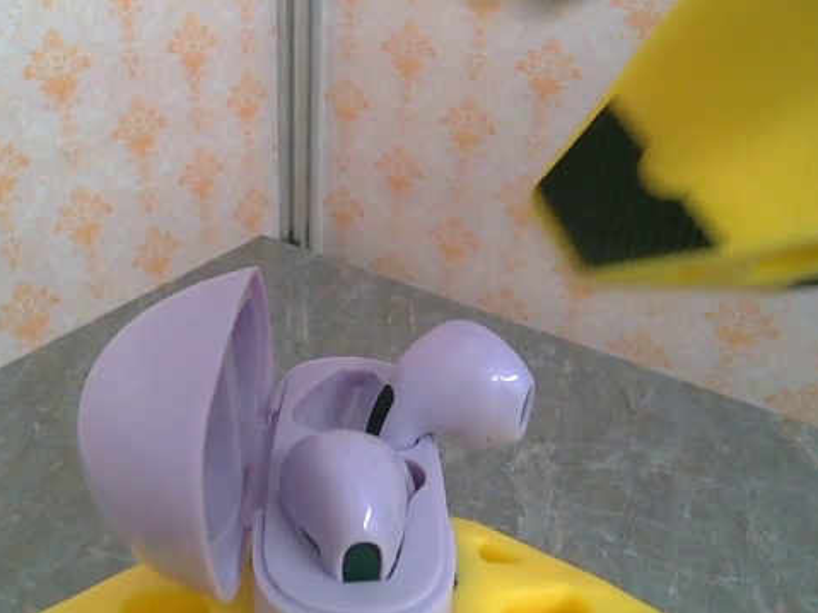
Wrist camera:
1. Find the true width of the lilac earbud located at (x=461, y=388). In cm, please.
~1.7 centimetres
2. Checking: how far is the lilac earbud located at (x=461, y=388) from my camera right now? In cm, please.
~7.5 centimetres
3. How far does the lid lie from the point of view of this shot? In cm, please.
~5.9 centimetres
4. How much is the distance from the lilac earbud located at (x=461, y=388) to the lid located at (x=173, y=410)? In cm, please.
~3.2 centimetres
